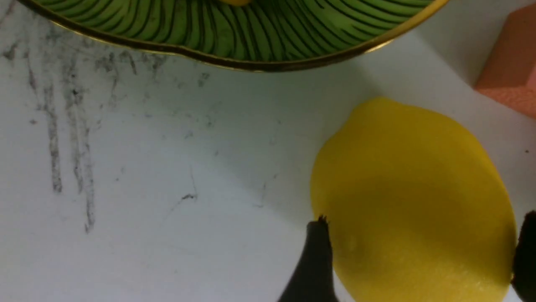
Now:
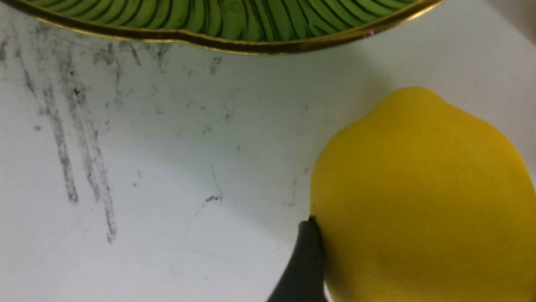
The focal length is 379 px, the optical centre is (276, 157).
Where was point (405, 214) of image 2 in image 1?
[351, 205]
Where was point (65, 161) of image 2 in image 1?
[54, 153]
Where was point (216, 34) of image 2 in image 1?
[209, 52]
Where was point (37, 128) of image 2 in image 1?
[33, 122]
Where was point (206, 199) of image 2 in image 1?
[182, 197]
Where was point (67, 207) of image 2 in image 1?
[51, 197]
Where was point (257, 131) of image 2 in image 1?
[234, 140]
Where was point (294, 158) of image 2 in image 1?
[263, 165]
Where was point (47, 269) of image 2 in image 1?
[22, 256]
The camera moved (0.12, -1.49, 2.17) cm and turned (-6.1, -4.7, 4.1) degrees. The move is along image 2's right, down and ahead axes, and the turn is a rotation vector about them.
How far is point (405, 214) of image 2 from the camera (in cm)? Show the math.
In image 1: (351, 205)
Lens distortion: small
With the camera's turn undone = (351, 205) rotated by (6.1, 4.7, -4.1) degrees = (385, 158)
Disparity in y = 158 - 214 = -56 px
Pixels from centre = 158 - 157 = 1 px
Depth = (focal length * move down - pixels from centre * move ahead) / disparity = (379 * (-1.49) - 1 * 2.17) / (-56) = (-564.71 - 2.17) / (-56) = -566.88 / (-56) = 10.1 cm
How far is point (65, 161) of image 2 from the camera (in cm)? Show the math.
In image 1: (54, 153)
Lens distortion: small
With the camera's turn undone = (54, 153) rotated by (6.1, 4.7, -4.1) degrees = (92, 128)
Disparity in y = 128 - 161 = -33 px
Pixels from centre = 128 - 157 = -29 px
Depth = (focal length * move down - pixels from centre * move ahead) / disparity = (379 * (-1.49) - (-29) * 2.17) / (-33) = (-564.71 - (-62.93)) / (-33) = -501.78 / (-33) = 15.2 cm
